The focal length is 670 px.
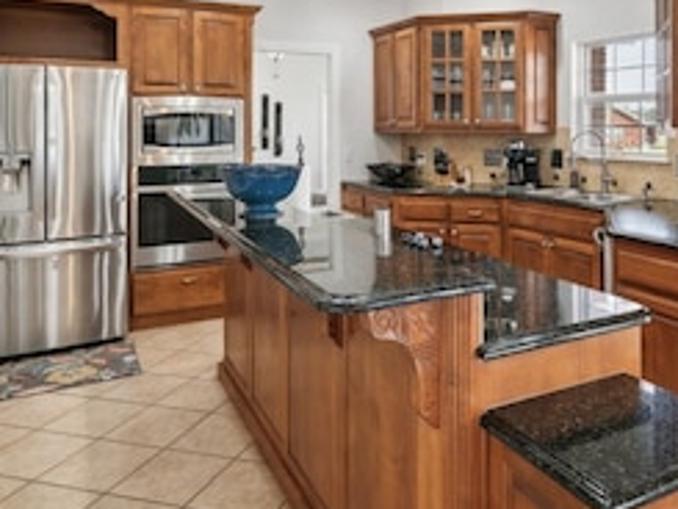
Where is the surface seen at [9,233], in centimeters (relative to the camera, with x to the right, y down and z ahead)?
(-187, -19, 432)

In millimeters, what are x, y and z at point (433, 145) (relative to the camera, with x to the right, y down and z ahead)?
(846, -971, 5585)

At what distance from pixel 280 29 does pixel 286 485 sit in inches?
153

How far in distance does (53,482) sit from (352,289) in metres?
2.03

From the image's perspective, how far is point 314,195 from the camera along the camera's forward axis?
5.87 metres

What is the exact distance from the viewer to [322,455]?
2299 mm

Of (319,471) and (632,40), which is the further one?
(632,40)

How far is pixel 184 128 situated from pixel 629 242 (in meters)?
3.12

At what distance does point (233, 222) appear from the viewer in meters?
2.74

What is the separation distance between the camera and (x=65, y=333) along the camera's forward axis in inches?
179

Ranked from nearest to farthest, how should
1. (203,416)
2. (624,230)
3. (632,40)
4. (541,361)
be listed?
(541,361) < (624,230) < (203,416) < (632,40)

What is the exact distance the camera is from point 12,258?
4347mm

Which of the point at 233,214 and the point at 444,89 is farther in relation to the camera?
the point at 444,89

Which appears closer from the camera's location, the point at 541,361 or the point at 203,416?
the point at 541,361

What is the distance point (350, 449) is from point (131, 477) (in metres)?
1.28

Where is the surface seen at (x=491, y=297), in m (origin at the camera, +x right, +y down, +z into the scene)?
(0.42, 0.10, 1.78)

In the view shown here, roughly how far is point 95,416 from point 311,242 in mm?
1891

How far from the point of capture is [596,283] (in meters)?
3.66

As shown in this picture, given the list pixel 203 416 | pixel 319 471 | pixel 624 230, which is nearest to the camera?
pixel 319 471

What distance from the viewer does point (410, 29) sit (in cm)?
508

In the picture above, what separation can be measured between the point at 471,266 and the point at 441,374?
444 mm

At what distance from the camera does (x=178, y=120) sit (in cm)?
471

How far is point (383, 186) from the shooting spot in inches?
212
